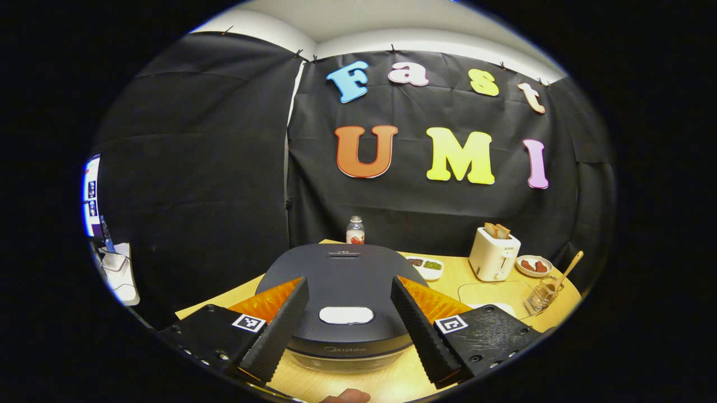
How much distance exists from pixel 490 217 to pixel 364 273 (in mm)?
741

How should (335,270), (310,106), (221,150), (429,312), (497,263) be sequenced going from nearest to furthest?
1. (429,312)
2. (335,270)
3. (497,263)
4. (221,150)
5. (310,106)

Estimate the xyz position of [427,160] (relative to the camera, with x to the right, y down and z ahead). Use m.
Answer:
(0.307, -0.205, 0.726)

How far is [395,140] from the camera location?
29.80 inches

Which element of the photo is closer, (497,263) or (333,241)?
(497,263)

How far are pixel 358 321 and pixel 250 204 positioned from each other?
32.24 inches

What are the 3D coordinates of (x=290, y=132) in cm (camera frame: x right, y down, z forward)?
(-37.7, -43.8, 88.2)

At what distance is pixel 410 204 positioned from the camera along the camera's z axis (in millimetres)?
755

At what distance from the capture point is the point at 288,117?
87.0 cm

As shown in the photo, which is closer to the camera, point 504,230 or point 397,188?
point 504,230

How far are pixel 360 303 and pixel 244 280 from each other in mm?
898

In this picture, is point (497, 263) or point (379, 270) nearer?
point (379, 270)

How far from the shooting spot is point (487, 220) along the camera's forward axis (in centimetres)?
65.6

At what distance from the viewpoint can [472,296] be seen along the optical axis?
340mm

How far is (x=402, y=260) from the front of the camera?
0.846 ft

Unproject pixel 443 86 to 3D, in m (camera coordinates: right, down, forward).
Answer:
(0.443, -0.679, 0.657)

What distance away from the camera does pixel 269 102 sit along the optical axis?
72.0 cm

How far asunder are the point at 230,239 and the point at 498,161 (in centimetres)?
132.0

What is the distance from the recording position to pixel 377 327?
11.9 cm

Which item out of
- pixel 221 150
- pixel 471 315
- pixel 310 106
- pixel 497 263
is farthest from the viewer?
pixel 310 106

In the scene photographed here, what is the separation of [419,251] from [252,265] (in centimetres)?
84.7

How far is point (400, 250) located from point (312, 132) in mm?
798

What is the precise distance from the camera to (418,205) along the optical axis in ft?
2.448
